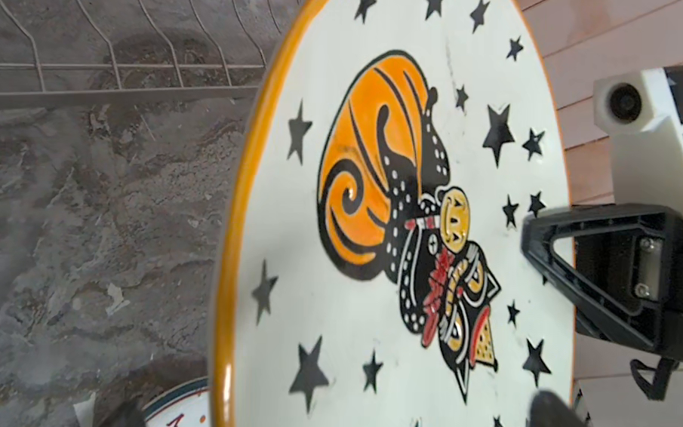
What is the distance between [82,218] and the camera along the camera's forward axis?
0.25 metres

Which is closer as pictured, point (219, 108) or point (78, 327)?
point (78, 327)

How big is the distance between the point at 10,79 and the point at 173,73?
9.2 centimetres

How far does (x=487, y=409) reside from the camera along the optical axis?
0.20 meters

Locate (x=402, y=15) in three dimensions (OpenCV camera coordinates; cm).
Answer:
(2.0, -6.1, 15.9)

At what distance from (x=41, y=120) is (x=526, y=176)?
229mm

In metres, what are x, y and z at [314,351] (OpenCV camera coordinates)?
(-0.006, 0.028, 0.121)

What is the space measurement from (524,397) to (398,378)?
8.9 centimetres

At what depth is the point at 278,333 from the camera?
0.357 feet

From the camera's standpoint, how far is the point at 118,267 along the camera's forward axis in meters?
0.26

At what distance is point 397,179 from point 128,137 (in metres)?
0.18

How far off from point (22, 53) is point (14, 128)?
1.44 inches

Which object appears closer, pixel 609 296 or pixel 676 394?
pixel 609 296

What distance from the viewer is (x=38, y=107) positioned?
0.786 feet

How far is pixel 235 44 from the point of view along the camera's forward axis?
349 mm

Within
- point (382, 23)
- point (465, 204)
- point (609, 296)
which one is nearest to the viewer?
point (382, 23)

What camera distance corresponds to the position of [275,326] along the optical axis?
0.352 feet

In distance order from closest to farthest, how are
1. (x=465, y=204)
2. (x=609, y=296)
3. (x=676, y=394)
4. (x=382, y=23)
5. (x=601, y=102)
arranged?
(x=382, y=23) < (x=465, y=204) < (x=609, y=296) < (x=601, y=102) < (x=676, y=394)

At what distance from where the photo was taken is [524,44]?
0.21 m

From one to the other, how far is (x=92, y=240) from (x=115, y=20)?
4.65 inches

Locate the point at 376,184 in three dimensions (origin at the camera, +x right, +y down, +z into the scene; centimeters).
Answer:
(1.0, -0.9, 14.9)

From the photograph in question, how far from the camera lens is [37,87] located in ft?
0.79

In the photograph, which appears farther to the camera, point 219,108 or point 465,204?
point 219,108
